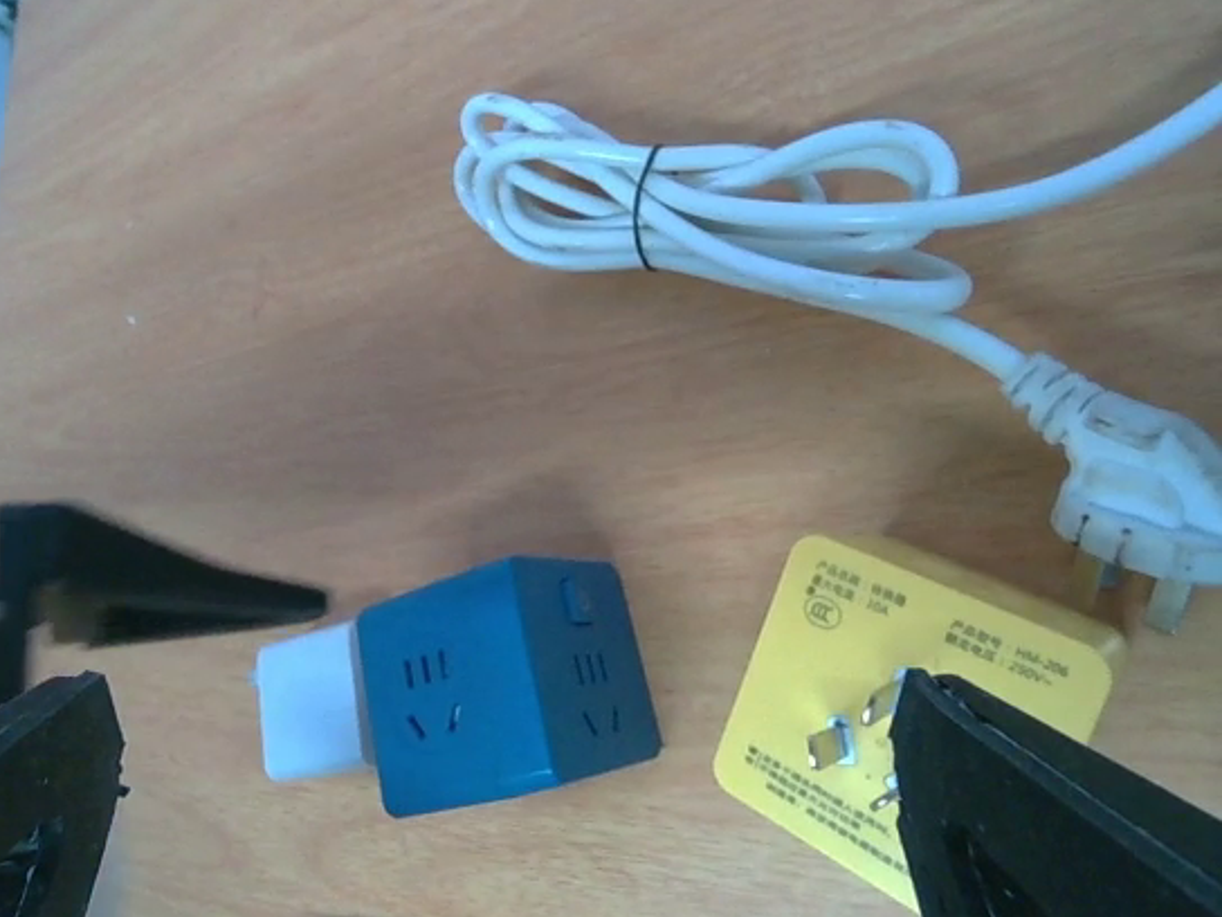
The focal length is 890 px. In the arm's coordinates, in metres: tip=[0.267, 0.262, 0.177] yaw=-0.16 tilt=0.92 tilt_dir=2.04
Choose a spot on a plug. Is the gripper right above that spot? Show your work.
Plug: pixel (1140, 497)
Going straight down, the gripper lands at: (828, 684)
Offset right in the picture ≈ 0.056 m
Offset up in the picture ≈ 0.037 m
Picture right, in the arm's axes = (cos(yaw), sin(yaw)) = (cos(-0.16), sin(-0.16)) = (0.987, -0.159)
Picture up, in the arm's axes = (-sin(yaw), cos(yaw)) = (0.159, 0.987)
Move = offset right · picture right + offset up · picture up = 0.056 · (0.987, -0.159) + 0.037 · (0.159, 0.987) = (0.061, 0.028) m
Goal = tip + move = (0.267, 0.262) + (0.061, 0.028) = (0.328, 0.290) m
Distance to move = √(0.061² + 0.028²) = 0.067 m
Lined up (within 0.02 m)? 0.067 ≥ 0.02, so no
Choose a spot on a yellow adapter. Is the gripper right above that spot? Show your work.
Yellow adapter: pixel (865, 607)
Going straight down, the gripper lands at: (828, 684)
Offset right in the picture ≈ 0.010 m
Offset up in the picture ≈ 0.016 m
Picture right, in the arm's axes = (cos(yaw), sin(yaw)) = (cos(-0.16), sin(-0.16)) = (0.987, -0.159)
Picture up, in the arm's axes = (-sin(yaw), cos(yaw)) = (0.159, 0.987)
Move = offset right · picture right + offset up · picture up = 0.010 · (0.987, -0.159) + 0.016 · (0.159, 0.987) = (0.012, 0.014) m
Goal = tip + move = (0.267, 0.262) + (0.012, 0.014) = (0.279, 0.276) m
Distance to move = √(0.012² + 0.014²) = 0.018 m
Lined up (within 0.02 m)? 0.018 < 0.02, so yes
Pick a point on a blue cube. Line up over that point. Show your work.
Blue cube: pixel (506, 686)
Going straight down, the gripper lands at: (828, 684)
Offset right in the picture ≈ -0.081 m
Offset up in the picture ≈ -0.003 m
Picture right, in the arm's axes = (cos(yaw), sin(yaw)) = (cos(-0.16), sin(-0.16)) = (0.987, -0.159)
Picture up, in the arm's axes = (-sin(yaw), cos(yaw)) = (0.159, 0.987)
Move = offset right · picture right + offset up · picture up = -0.081 · (0.987, -0.159) + (-0.003) · (0.159, 0.987) = (-0.080, 0.010) m
Goal = tip + move = (0.267, 0.262) + (-0.080, 0.010) = (0.187, 0.272) m
Distance to move = √((-0.080)² + 0.010²) = 0.081 m
Already lined up (within 0.02 m)? 0.081 ≥ 0.02, so no
